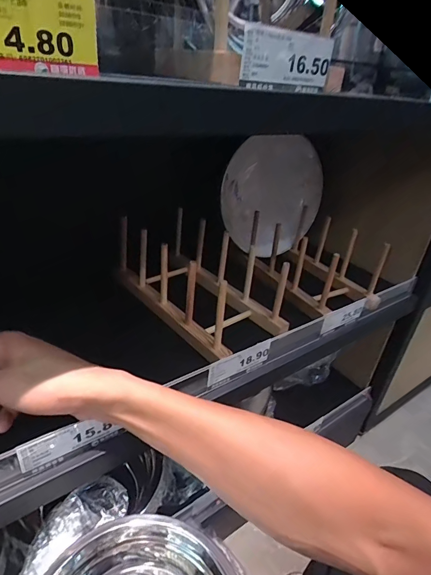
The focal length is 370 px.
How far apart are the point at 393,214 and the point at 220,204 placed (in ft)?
0.955

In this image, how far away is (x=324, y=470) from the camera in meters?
0.277

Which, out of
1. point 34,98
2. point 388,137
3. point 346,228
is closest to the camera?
point 388,137

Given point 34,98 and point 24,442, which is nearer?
point 24,442

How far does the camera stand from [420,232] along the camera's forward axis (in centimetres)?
57.8

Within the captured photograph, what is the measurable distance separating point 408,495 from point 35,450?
299 millimetres

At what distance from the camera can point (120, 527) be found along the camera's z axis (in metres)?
0.342

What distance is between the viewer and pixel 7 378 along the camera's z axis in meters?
0.292

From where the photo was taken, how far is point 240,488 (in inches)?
11.16

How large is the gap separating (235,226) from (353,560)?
51.8 centimetres

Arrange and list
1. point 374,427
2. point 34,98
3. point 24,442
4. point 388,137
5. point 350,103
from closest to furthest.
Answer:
1. point 24,442
2. point 388,137
3. point 350,103
4. point 34,98
5. point 374,427

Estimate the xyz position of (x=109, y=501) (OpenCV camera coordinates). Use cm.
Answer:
(-10.5, 21.2, 36.4)

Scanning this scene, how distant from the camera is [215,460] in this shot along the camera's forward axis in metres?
0.286

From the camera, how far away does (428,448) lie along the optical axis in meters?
0.815

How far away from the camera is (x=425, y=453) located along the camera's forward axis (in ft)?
2.651

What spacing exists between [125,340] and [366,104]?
0.454m

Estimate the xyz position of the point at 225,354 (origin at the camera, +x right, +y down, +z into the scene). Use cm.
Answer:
(1.2, 8.0, 43.8)

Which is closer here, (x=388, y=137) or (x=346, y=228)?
(x=388, y=137)

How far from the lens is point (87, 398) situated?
0.293m

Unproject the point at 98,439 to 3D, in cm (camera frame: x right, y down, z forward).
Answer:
(-11.0, 14.3, 34.4)

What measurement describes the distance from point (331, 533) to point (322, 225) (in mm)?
482

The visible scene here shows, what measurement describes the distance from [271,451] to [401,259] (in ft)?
1.790

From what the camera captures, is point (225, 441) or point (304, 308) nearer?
point (225, 441)
